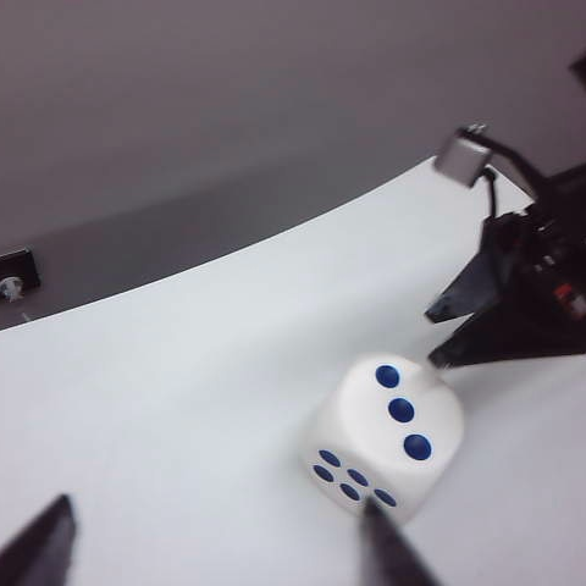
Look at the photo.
The longest measurement of the dice is around 113 millimetres.
The physical width of the dice comes out to 76 millimetres.
The camera sees the dark wall socket at a depth of 835 millimetres.
The depth of the dice is 327 millimetres.
